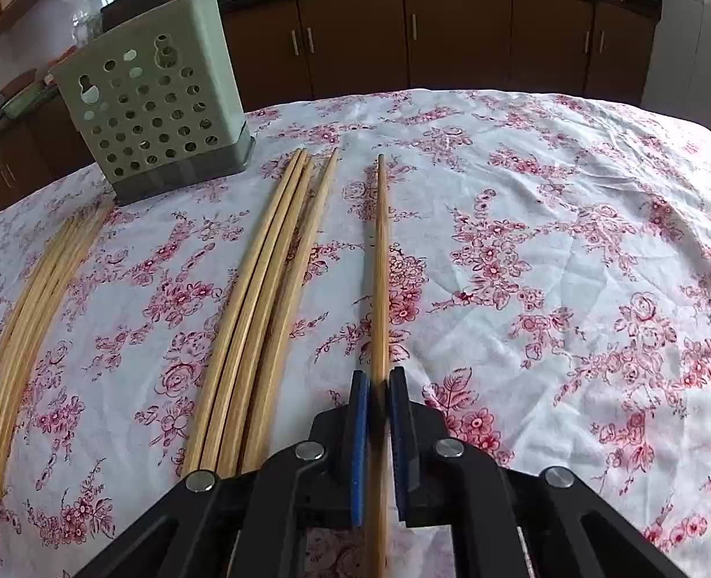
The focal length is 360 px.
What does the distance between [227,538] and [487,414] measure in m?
0.09

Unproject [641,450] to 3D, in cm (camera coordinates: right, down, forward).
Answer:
(10.7, 6.2, 9.1)

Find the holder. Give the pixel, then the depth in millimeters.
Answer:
(161,102), 196 millimeters

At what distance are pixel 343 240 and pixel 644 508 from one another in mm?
187

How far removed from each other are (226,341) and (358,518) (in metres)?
0.10

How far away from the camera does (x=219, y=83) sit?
199 mm

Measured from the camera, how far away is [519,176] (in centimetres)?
20.8

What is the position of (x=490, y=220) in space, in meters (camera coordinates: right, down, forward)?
(0.074, -0.038, 0.182)

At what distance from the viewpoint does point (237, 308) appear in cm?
15.9

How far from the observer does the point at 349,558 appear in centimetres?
9.1

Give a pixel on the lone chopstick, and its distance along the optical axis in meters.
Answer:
(380, 263), 0.166 meters

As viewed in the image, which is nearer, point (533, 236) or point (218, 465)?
point (218, 465)

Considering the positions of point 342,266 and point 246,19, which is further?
point 246,19

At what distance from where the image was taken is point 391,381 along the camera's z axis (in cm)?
11.2

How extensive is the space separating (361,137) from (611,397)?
9.52 inches

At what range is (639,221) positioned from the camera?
168 mm

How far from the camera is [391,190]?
0.21 meters

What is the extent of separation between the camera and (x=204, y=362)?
14.5 cm

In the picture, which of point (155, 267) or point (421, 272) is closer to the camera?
point (421, 272)
